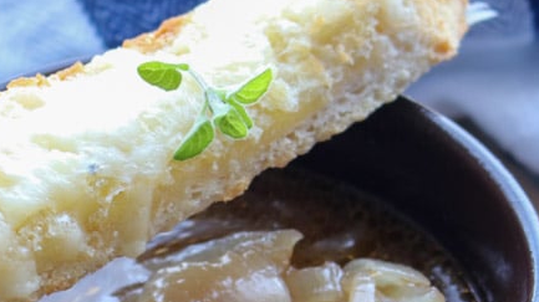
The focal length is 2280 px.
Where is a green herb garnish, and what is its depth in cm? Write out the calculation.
Pixel: (212, 103)
Edges: (138, 75), (252, 119)
Span in pixels = sqrt((252 - 138)^2 + (119 - 75)^2) = 122 px
Real span ≈ 2.0 cm
Distance from the camera = focal length * real span / span in pixels = 2280 * 2.0 / 122 = 37.4 cm
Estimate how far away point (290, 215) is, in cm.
44.8
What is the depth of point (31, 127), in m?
0.374
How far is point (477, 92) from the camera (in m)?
0.509
